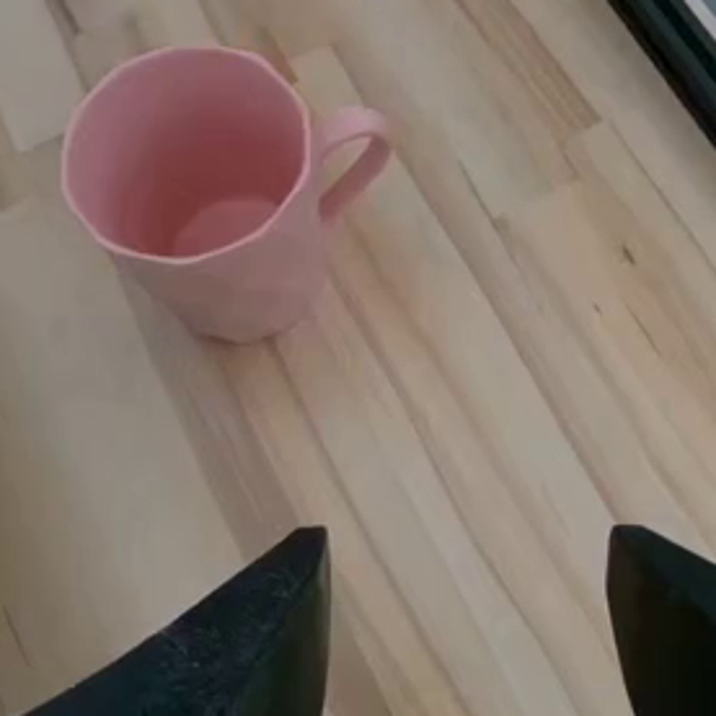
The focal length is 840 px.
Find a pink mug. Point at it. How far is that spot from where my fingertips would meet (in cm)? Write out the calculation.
Where the fingertips would meet: at (474, 559), depth ≈ 10.9 cm
Pink mug: at (195, 151), depth ≈ 34.6 cm
Ahead = object depth - fingertip depth = 34.6 - 10.9 = 23.7 cm
Right of the fingertips ≈ -9.2 cm
Down from the fingertips ≈ -12.9 cm
Straight-line distance = sqrt(ahead^2 + right^2 + down^2) = sqrt(23.7^2 + (-9.2)^2 + (-12.9)^2) = 28.5 cm
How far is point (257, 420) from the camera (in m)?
0.36
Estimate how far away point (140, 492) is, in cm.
35.7
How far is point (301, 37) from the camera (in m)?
0.42
